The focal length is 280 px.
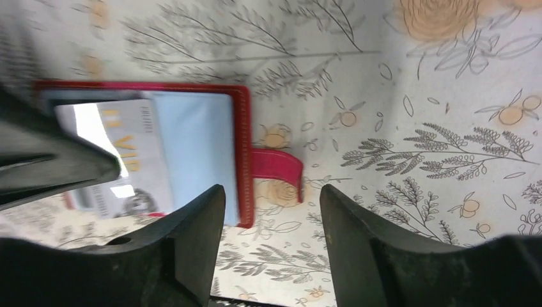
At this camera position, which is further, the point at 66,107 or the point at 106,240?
the point at 106,240

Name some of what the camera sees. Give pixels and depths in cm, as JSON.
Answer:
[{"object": "whitish credit card", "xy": [124, 162], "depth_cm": 19.5}]

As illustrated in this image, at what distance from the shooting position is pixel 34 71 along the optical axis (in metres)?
0.193

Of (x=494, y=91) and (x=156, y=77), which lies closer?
(x=494, y=91)

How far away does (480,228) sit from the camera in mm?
183

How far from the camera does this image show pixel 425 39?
0.148 metres

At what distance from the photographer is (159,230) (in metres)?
0.085

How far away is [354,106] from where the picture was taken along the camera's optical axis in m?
0.167

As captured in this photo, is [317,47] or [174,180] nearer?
[317,47]

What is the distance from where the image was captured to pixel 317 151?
0.595 feet

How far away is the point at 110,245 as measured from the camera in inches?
2.79

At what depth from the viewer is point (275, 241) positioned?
0.702 ft

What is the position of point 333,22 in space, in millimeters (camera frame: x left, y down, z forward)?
(-33, -74, 152)

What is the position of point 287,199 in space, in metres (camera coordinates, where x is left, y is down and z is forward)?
(-0.010, 0.031, 0.199)

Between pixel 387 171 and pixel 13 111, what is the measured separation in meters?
0.229

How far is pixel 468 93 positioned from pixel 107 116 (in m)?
0.224

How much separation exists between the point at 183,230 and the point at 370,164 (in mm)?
131

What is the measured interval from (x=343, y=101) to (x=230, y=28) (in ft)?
0.262
